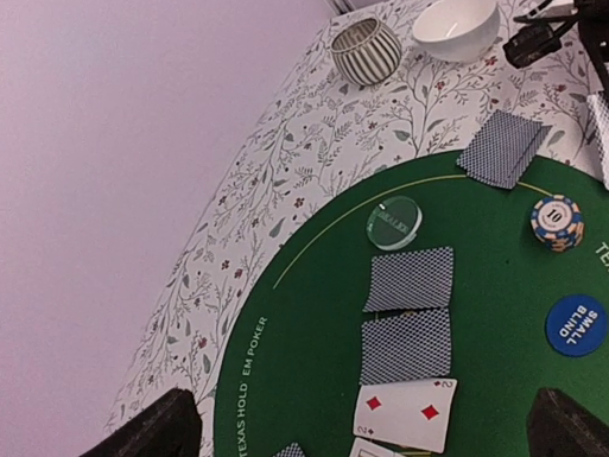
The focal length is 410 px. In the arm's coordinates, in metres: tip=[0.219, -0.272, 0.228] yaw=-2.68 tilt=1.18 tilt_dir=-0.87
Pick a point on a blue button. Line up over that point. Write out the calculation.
Blue button: at (576, 323)
Where the gripper would land: (516, 450)
Offset right in the image ≈ 0.061 m
Offset up in the image ≈ 0.084 m
Image right, in the arm's axes = (cos(yaw), sin(yaw)) = (cos(-2.68), sin(-2.68)) = (-0.895, -0.445)
Image up, in the arm's axes = (-sin(yaw), cos(yaw)) = (0.445, -0.895)
Move = offset right × image right + offset up × image up = 0.061 × (-0.895, -0.445) + 0.084 × (0.445, -0.895) = (-0.017, -0.102) m
Target = tip + move = (0.219, -0.272) + (-0.017, -0.102) = (0.202, -0.374) m
Distance to move = √((-0.017)² + (-0.102)²) = 0.103 m
Lined up before moving (within 0.02 m)? 0.103 ≥ 0.02, so no
